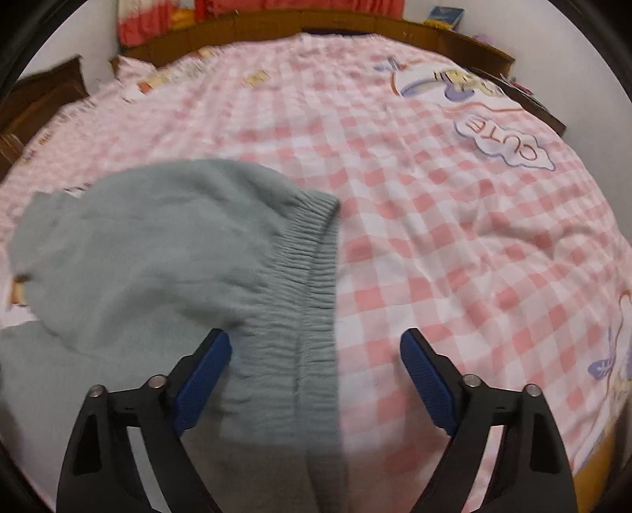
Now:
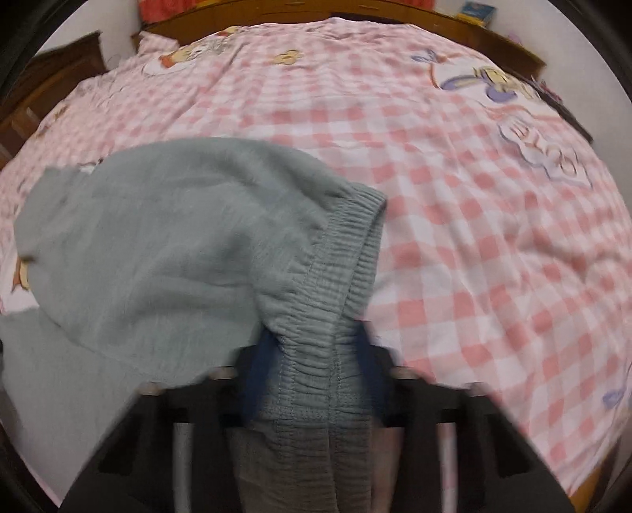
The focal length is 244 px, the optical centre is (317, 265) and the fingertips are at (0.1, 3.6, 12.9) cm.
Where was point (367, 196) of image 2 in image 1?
[319, 203]
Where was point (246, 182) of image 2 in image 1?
[217, 198]
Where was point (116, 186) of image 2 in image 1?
[103, 208]
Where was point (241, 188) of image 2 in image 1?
[213, 203]
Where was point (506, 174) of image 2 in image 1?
[462, 167]
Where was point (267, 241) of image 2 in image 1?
[235, 249]
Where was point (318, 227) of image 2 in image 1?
[277, 233]
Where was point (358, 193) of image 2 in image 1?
[311, 201]
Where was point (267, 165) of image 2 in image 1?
[234, 182]
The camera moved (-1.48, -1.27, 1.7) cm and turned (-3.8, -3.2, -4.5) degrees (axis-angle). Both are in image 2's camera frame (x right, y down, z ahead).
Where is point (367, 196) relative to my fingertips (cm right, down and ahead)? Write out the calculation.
In image 1: (319, 203)
Lens distortion: too large to triangulate
Depth by eye ≈ 14.2 cm
Right of the camera ≈ 3.0 cm
Down from the camera ≈ -4.2 cm
Offset = (right, down, depth) − fingertips = (3.0, -4.2, 14.2) − (0.1, 3.6, 12.9) = (2.9, -7.8, 1.3) cm
Is that point where the fingertips would close? no
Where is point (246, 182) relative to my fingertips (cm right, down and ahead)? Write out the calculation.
In image 1: (217, 198)
Lens distortion: small
Without the rotation = (217, 198) rotated by (3.8, 3.2, 4.5) degrees = (237, 175)
Shift in x = 237 − 246 = -9 px, too small to triangulate
Depth by eye ≈ 15.8 cm
Right of the camera ≈ -4.9 cm
Down from the camera ≈ -5.8 cm
Offset = (right, down, depth) − fingertips = (-4.9, -5.8, 15.8) − (0.1, 3.6, 12.9) = (-5.0, -9.4, 2.9) cm
Is that point where the fingertips would close? no
